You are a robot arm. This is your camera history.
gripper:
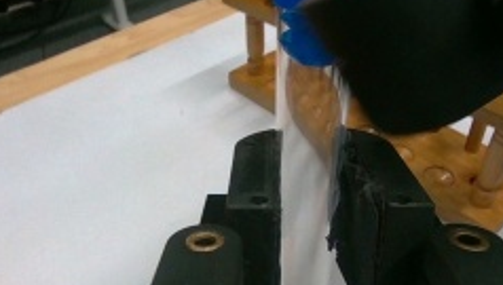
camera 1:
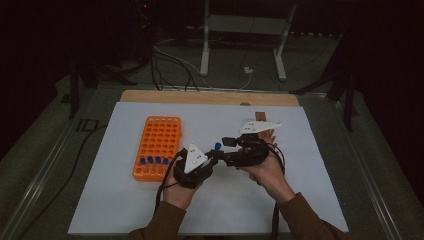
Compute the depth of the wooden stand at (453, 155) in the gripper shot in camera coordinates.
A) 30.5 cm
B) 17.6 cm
A
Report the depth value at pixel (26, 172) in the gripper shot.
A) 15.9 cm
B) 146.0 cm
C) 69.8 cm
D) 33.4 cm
D
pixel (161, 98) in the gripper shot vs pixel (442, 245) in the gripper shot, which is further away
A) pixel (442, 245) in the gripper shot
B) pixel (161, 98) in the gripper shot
B
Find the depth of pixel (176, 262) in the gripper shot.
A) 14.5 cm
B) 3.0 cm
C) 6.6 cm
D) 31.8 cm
C
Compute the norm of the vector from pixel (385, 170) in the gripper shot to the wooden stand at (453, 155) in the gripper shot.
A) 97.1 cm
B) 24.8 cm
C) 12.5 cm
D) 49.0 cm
B
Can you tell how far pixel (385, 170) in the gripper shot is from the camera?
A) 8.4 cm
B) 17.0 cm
A
